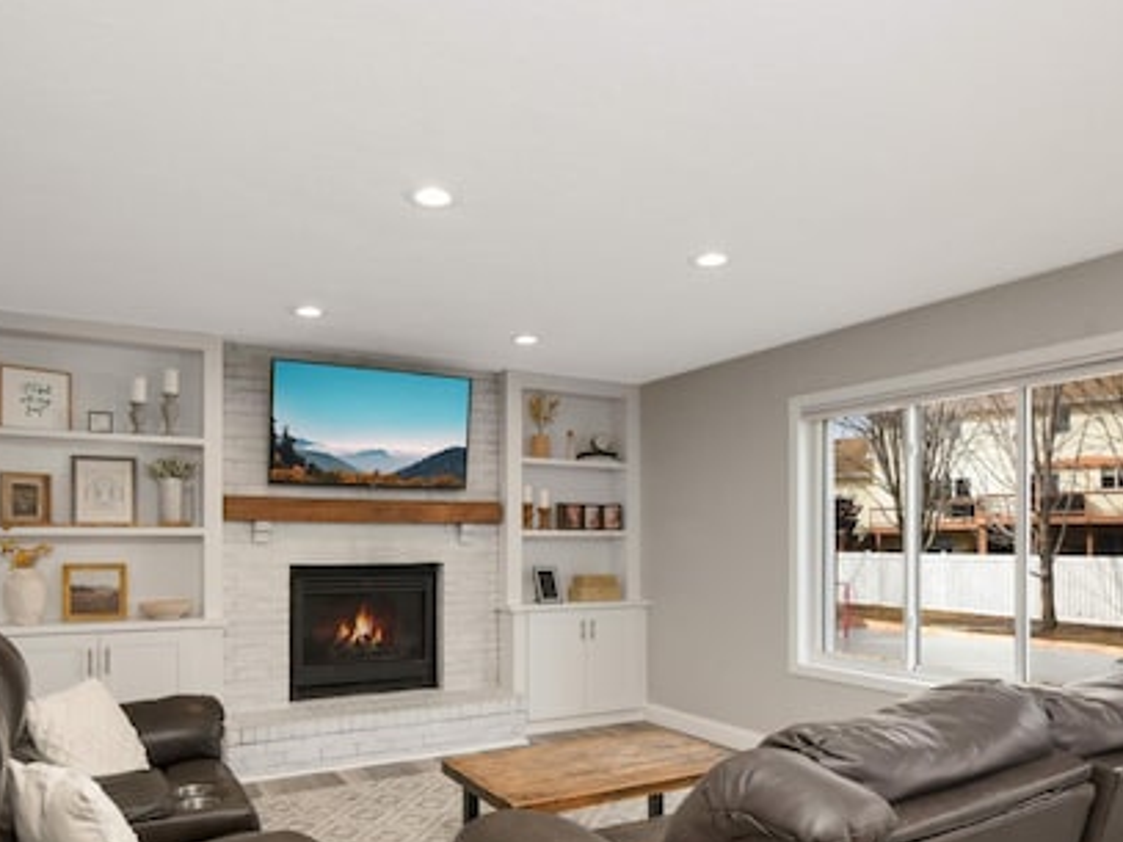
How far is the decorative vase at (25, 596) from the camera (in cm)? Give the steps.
Edges: (25, 567), (25, 626)
Physical size ≈ 29.5 cm
Size in the image = 626 − 567 = 59 px
Focal length ≈ 860 px
Distance = focal length × physical size ÷ size in the image = 860 × 29.5 ÷ 59 = 430.0 cm
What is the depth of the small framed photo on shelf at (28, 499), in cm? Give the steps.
Edges: (24, 472), (24, 527)
Physical size ≈ 29.1 cm
Size in the image = 527 − 472 = 55 px
Distance = focal length × physical size ÷ size in the image = 860 × 29.1 ÷ 55 = 455.0 cm
